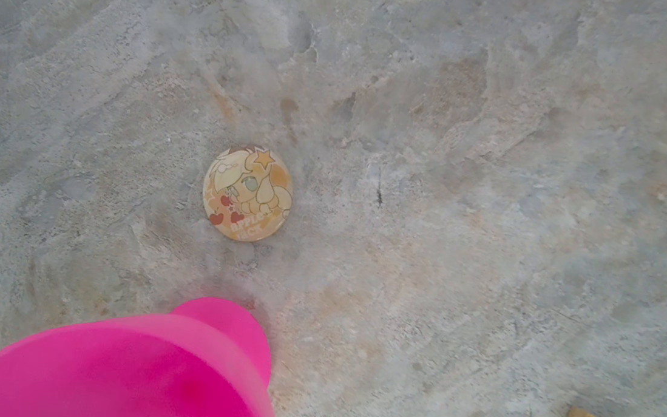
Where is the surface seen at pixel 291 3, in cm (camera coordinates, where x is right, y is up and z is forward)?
(-3.1, 12.8, 28.3)

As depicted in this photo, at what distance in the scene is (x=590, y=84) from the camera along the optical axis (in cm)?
29.7

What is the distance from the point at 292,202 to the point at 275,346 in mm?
86

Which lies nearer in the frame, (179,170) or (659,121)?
(179,170)

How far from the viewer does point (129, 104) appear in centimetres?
26.1

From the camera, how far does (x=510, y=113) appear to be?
0.947ft

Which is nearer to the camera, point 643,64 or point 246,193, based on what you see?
point 246,193

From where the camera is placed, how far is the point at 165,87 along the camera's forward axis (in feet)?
0.87

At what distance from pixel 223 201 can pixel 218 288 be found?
52mm

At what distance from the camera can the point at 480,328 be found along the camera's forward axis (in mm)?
265

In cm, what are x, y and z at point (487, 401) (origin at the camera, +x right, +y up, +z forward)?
(9.2, -11.3, 25.9)

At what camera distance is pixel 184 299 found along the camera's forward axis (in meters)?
0.25

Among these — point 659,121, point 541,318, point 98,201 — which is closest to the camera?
point 98,201

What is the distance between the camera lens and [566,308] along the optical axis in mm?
273

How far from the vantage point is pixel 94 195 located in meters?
0.25

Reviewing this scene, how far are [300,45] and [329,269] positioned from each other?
0.14 m

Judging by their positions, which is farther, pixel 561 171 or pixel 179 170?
pixel 561 171

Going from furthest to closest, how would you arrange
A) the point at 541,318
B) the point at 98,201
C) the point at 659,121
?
the point at 659,121, the point at 541,318, the point at 98,201

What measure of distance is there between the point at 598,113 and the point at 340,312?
0.679 feet

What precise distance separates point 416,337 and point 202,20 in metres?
0.24

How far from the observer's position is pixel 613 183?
0.29 meters

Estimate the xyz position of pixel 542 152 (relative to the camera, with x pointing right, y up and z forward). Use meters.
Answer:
(0.131, 0.032, 0.287)

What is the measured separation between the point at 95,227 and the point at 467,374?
9.92 inches
